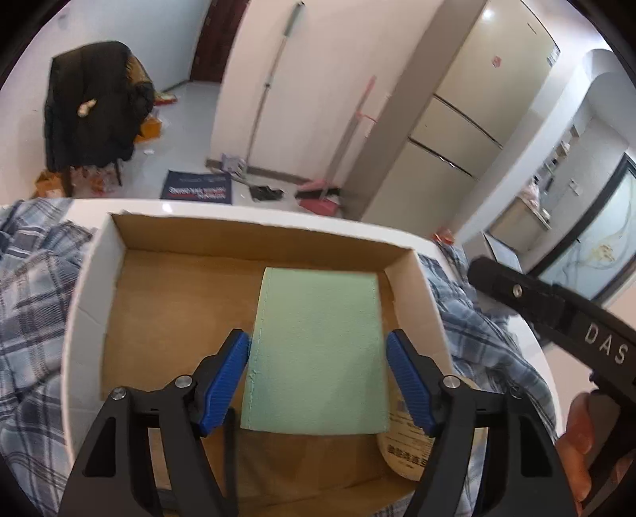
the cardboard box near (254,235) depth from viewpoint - 160 millimeters
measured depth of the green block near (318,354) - 114 millimeters
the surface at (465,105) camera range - 751 millimeters
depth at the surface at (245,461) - 105 millimeters
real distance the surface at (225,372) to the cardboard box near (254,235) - 100 millimeters
